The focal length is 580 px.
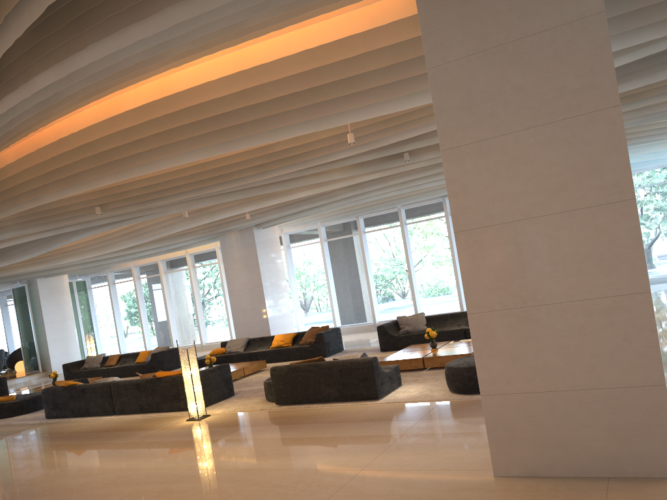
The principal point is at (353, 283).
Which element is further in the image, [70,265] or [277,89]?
[70,265]

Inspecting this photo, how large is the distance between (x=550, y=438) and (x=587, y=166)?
1.94 m

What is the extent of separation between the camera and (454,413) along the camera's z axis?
252 inches

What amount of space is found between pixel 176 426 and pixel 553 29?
689cm

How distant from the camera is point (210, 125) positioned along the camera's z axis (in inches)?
270

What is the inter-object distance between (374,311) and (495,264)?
526 inches

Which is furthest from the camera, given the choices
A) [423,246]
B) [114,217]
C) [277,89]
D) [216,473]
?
[423,246]

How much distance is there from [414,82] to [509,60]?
2412mm

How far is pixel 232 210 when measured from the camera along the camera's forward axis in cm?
1277

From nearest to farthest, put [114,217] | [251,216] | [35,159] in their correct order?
[35,159] → [114,217] → [251,216]

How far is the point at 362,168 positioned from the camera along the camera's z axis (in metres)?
10.2

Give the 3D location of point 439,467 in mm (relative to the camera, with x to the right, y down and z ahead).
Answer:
(716, 1522, 4783)

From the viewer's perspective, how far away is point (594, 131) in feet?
12.7

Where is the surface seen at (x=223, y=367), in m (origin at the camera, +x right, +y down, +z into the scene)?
(-2.18, 1.41, 9.70)

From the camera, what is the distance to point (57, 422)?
10210mm

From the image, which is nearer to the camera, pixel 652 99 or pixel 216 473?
pixel 216 473

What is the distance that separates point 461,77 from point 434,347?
21.1 ft

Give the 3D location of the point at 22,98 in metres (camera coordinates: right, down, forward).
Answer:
(-2.64, -1.48, 4.61)

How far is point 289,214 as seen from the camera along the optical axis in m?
15.3

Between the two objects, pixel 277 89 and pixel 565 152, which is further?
pixel 277 89

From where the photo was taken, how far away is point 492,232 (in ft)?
13.9

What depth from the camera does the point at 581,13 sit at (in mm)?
3865

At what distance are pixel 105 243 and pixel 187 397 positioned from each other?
882 cm
